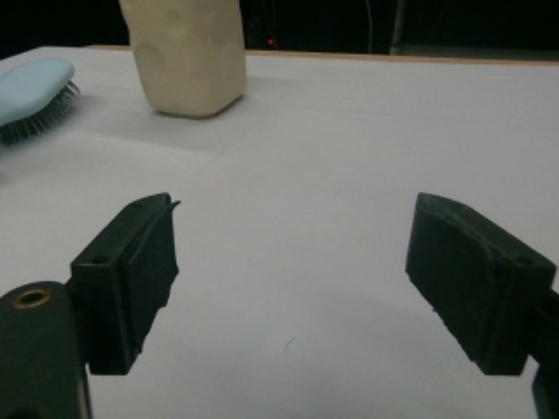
Seen from the camera, which is farther off, point (41,355) or point (236,25)? point (236,25)
Now determine: point (133,388) or point (285,117), which is farther from the camera? point (285,117)
closer one? point (6,107) / point (357,63) point (6,107)
How far does the camera sit from point (516,124)? Measure in inches. Leave out the unit. 11.6
